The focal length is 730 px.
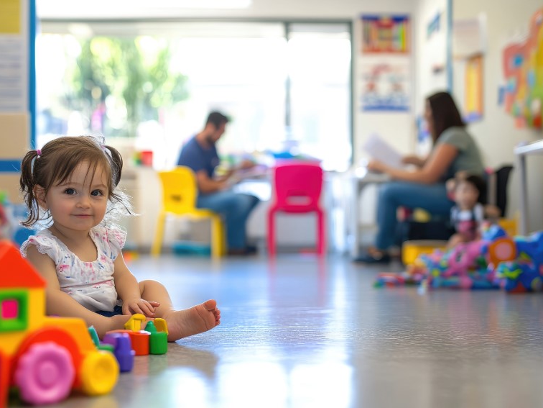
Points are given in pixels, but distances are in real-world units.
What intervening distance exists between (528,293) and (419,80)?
3.96 meters

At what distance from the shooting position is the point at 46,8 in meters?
6.37

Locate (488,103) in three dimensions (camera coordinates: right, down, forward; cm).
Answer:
(136, -63, 463)

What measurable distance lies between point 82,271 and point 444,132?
3.04 meters

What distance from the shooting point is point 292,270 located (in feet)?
12.9

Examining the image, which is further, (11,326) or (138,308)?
(138,308)

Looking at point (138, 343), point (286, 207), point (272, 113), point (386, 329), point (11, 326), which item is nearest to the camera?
point (11, 326)

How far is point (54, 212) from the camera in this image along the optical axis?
58.7 inches

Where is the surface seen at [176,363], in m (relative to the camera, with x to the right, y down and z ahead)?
(-0.17, 0.28, 1.31)

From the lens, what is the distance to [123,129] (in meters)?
6.92

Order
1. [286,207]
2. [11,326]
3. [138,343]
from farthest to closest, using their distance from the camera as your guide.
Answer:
[286,207] → [138,343] → [11,326]

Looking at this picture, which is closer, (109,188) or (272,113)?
(109,188)

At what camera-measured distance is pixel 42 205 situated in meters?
1.53

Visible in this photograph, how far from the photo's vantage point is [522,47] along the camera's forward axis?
3963mm

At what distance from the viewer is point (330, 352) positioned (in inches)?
55.5

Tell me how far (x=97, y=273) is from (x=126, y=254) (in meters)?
4.01

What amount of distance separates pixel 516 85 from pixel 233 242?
2.36 metres

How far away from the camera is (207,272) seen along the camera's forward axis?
3767 millimetres

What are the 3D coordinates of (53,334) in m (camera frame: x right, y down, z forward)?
(-0.31, 0.19, 1.05)

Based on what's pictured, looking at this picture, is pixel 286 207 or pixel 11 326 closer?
pixel 11 326

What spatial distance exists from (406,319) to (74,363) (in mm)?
1093

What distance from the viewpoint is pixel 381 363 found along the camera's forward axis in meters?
1.30

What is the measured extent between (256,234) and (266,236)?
0.10m
